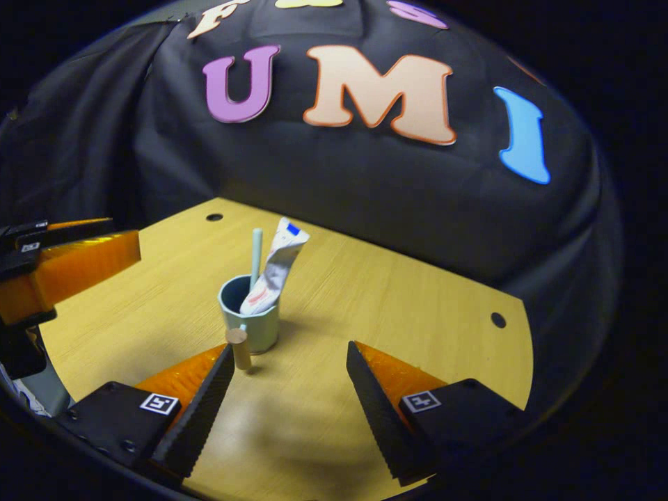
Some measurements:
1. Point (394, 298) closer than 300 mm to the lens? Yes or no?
No
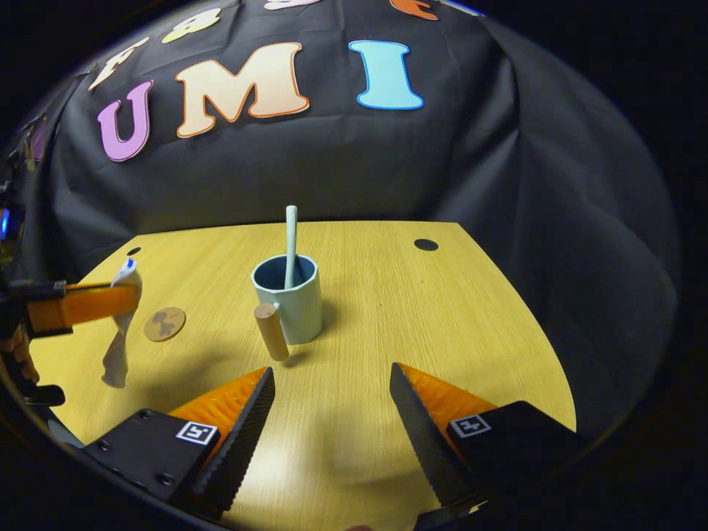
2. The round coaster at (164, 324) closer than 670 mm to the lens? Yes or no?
Yes
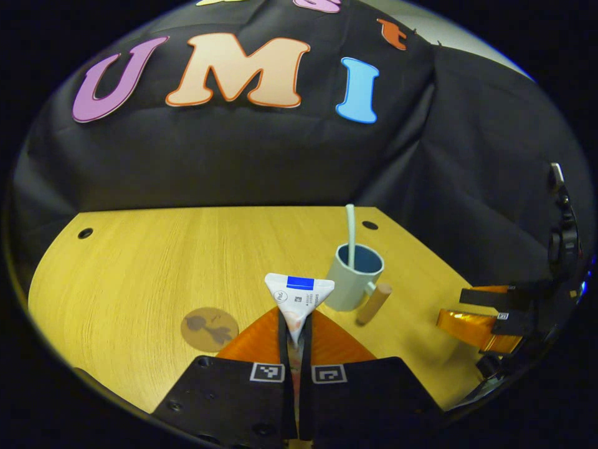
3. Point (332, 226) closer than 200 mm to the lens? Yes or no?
No
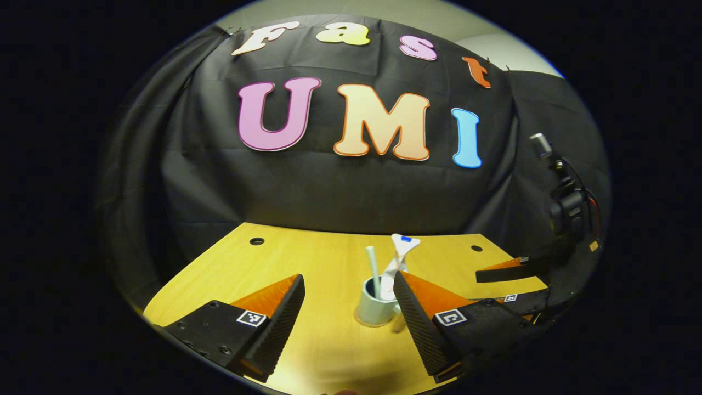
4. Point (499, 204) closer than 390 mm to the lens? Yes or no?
No
